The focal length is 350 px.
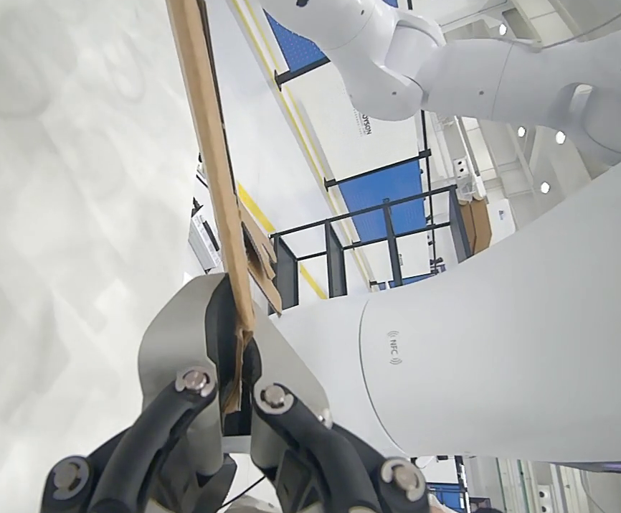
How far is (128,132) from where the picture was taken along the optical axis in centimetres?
33.6

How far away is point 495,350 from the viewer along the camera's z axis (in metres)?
0.336

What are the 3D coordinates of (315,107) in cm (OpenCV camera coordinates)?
(3.2, -145.0, 364.4)

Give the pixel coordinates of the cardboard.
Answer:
(204, 100)

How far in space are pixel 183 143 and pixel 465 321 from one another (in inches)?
15.26

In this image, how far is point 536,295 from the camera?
0.329m

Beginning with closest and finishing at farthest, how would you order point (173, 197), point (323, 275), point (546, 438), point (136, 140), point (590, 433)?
1. point (590, 433)
2. point (546, 438)
3. point (136, 140)
4. point (173, 197)
5. point (323, 275)

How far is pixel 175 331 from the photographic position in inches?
3.80

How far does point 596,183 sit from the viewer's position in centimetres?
35.0

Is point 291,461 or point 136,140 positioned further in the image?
point 136,140

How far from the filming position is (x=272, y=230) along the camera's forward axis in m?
2.403

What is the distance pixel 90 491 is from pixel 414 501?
0.216ft

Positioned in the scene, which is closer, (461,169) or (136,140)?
(136,140)

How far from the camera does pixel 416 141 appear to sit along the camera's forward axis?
12.930 ft

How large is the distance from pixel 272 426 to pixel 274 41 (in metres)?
3.754

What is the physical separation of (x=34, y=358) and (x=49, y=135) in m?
0.170

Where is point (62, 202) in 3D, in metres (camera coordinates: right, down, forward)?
(-0.188, -0.044, 0.237)

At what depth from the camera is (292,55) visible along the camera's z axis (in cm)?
331.8
